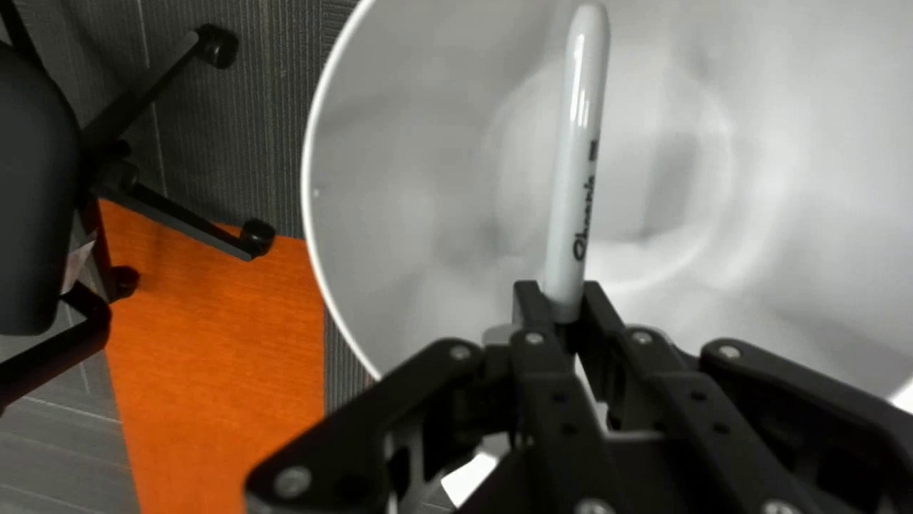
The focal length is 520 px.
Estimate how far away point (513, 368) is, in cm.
11.7
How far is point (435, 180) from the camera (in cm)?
18.4
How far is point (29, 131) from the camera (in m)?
0.598
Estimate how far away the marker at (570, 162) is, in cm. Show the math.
Actual size ≈ 1.1 cm
Opposite edges: (555, 161), (596, 165)
Size in the image = √((596 − 555)² + (165 − 161)²) = 41 px
Depth = focal length × actual size ÷ size in the image = 520 × 1.1 ÷ 41 = 14.0 cm
